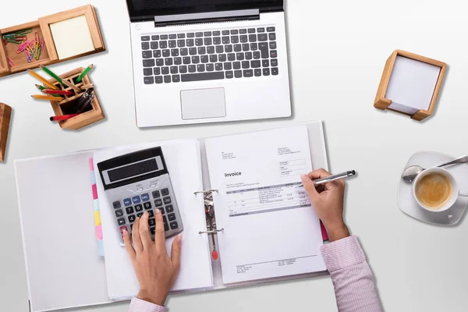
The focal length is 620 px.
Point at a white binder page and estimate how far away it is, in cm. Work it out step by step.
Position in the image: (264, 205)
Edges: (255, 133), (272, 277)
Apparent span = √((272 − 255)² + (277 − 133)²) = 145 px
Real span ≈ 28.5 cm
Depth = focal length × real span / apparent span = 620 × 28.5 / 145 = 121.9 cm
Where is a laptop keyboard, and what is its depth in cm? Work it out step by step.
Position in the image: (210, 54)
Edges: (143, 59), (277, 51)
Apparent span = √((277 − 143)² + (59 − 51)²) = 134 px
Real span ≈ 27.1 cm
Depth = focal length × real span / apparent span = 620 × 27.1 / 134 = 125.4 cm
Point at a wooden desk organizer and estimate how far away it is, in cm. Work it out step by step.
Position in the image: (408, 108)
Edges: (376, 108), (444, 63)
Apparent span = √((444 − 376)² + (108 − 63)²) = 82 px
Real span ≈ 16.3 cm
Depth = focal length × real span / apparent span = 620 × 16.3 / 82 = 123.2 cm
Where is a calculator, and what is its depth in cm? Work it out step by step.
Position in the image: (140, 191)
Edges: (118, 156), (169, 236)
Apparent span = √((169 − 118)² + (236 − 156)²) = 95 px
Real span ≈ 18.6 cm
Depth = focal length × real span / apparent span = 620 × 18.6 / 95 = 121.4 cm
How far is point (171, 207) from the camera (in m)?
1.22
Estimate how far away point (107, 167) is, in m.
1.22
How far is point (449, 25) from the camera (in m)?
1.28
